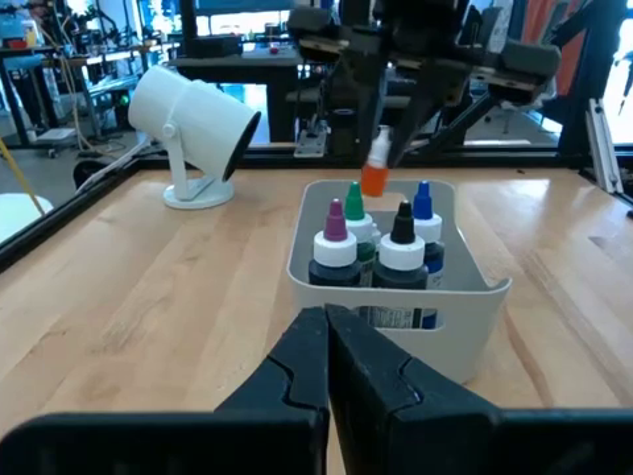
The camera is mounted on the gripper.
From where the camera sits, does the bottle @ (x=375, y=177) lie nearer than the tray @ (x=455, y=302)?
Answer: No
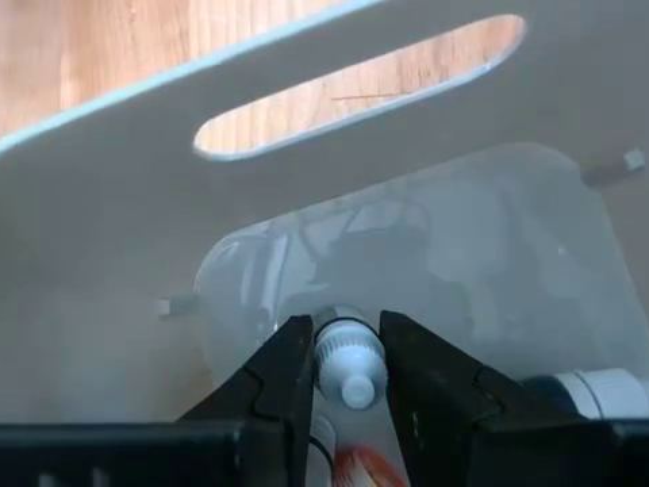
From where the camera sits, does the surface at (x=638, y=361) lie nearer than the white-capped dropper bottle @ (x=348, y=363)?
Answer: No
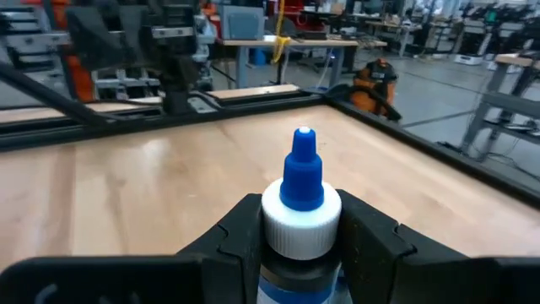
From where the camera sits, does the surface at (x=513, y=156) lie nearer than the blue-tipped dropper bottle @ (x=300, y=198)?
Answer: No
